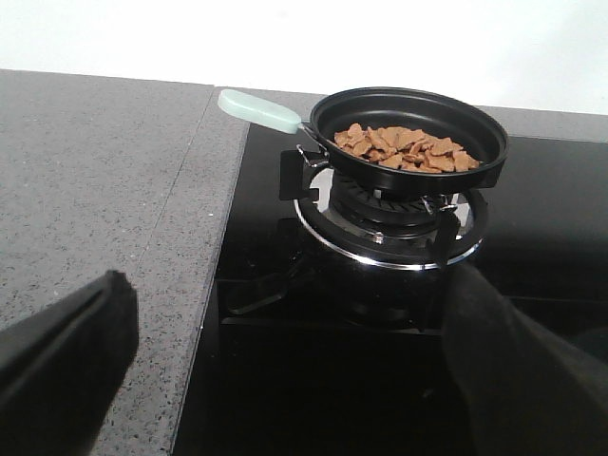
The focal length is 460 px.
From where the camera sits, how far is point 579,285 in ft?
1.240

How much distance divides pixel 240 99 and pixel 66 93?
0.369 metres

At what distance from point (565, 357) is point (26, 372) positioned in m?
0.080

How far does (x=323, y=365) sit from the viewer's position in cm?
30.0

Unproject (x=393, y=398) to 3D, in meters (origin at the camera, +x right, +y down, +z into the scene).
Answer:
(0.054, 0.116, 0.285)

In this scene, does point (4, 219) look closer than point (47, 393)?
No

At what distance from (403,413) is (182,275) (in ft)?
0.611

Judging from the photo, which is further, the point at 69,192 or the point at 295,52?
the point at 295,52

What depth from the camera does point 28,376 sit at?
6.7 cm

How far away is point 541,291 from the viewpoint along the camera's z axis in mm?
370

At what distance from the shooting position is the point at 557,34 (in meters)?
0.617

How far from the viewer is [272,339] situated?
1.029ft

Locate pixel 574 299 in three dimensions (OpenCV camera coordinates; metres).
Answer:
(0.209, 0.072, 0.365)

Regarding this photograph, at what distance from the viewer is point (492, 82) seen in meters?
0.657

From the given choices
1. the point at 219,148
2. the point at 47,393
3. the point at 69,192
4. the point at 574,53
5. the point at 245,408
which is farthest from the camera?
the point at 574,53

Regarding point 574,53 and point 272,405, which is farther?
point 574,53

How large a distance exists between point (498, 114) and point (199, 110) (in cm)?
40.8

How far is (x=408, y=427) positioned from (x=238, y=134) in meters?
0.377

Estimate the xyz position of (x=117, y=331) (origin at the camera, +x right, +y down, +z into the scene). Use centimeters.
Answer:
(-3.6, 2.4, 9.1)

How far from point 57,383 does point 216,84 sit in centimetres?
62.9

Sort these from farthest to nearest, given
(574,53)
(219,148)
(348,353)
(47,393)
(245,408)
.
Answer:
1. (574,53)
2. (219,148)
3. (348,353)
4. (245,408)
5. (47,393)

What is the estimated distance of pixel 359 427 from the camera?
0.269 metres

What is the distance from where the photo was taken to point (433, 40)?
0.622 meters
